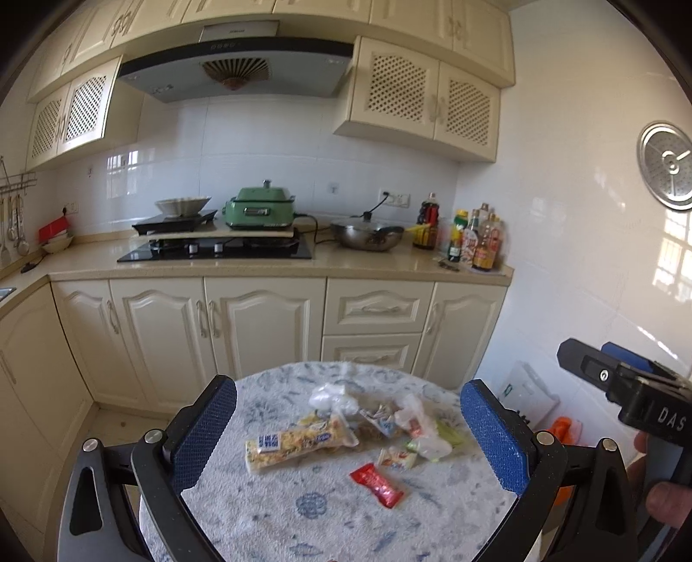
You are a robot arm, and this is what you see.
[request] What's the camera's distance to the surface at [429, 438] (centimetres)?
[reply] I'd estimate 34.0 centimetres.
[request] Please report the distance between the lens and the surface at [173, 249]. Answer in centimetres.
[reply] Around 88.9 centimetres.
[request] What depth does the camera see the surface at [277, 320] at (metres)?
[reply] Its depth is about 0.942 metres.
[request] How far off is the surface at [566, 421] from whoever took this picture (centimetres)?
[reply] I'd estimate 65.7 centimetres.
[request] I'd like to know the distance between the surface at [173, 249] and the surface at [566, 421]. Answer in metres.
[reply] Approximately 1.595 metres.
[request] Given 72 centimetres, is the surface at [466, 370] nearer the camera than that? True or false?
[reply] False.
